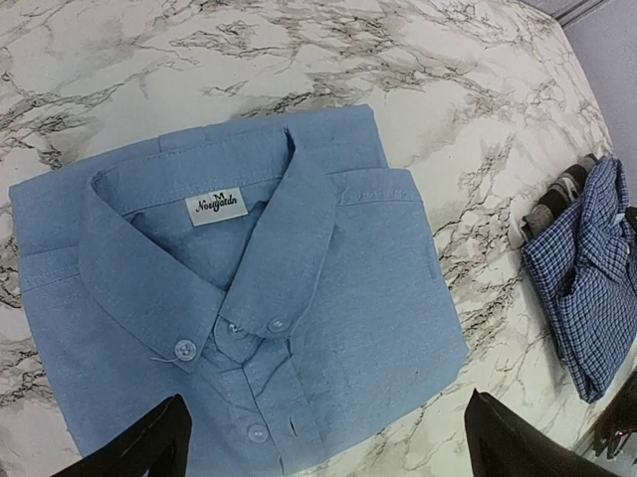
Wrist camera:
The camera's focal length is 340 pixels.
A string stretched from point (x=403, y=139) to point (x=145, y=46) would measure 229 millimeters.
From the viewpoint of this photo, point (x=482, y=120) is 314 millimeters away.
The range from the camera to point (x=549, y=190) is 329 millimeters.
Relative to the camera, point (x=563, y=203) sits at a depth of 311 millimeters.
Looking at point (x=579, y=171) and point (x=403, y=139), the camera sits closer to point (x=403, y=139).
